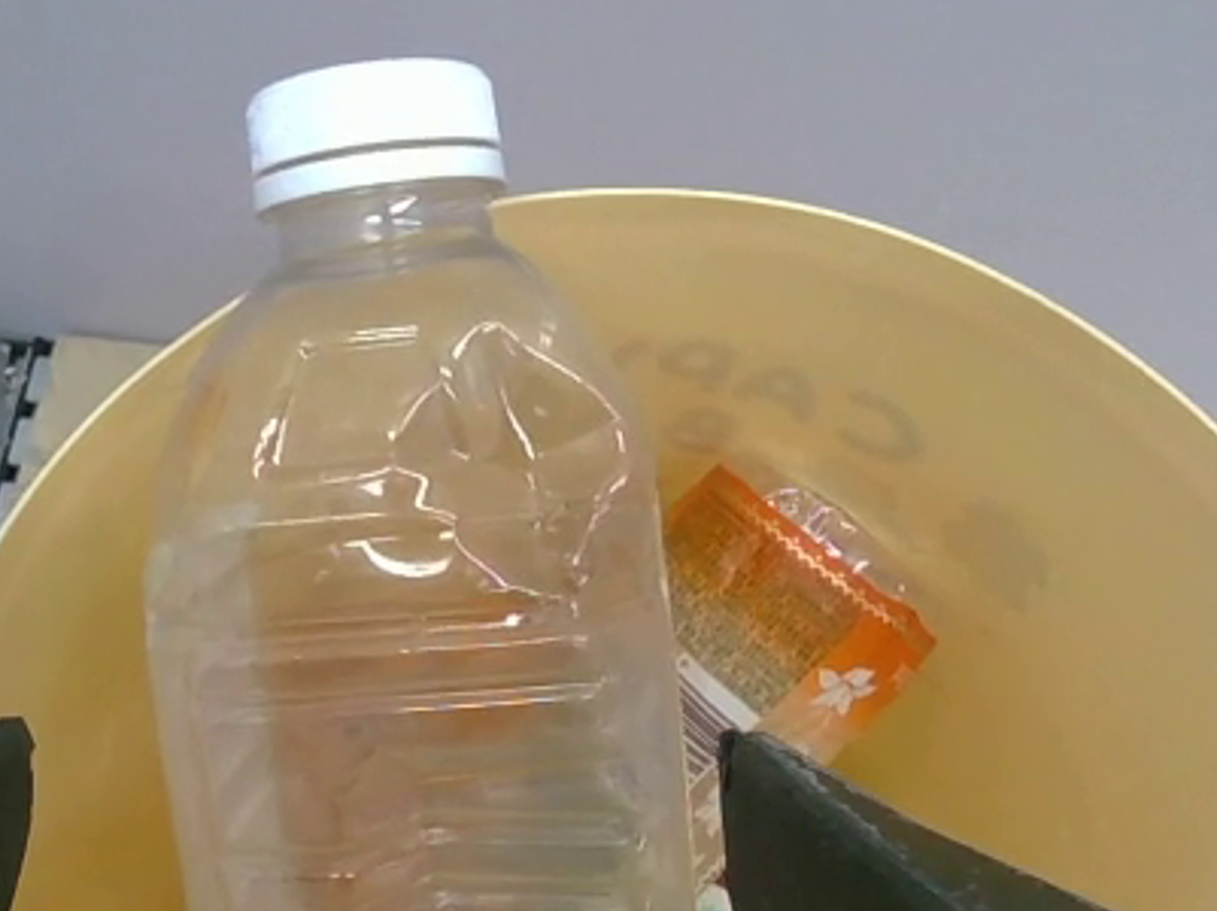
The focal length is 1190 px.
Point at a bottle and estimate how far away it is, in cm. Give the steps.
Location: (411, 627)
Edge pixels: (158, 706), (672, 657)
Apparent size = sqrt((672 - 158)^2 + (706 - 657)^2) = 516 px
Real size: about 7.5 cm
Distance = focal length * real size / apparent size = 1190 * 7.5 / 516 = 17.3 cm
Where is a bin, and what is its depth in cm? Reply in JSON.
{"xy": [1139, 718], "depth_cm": 22.9}
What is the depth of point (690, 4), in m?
0.31
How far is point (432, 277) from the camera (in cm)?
17.2
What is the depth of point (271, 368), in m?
0.17
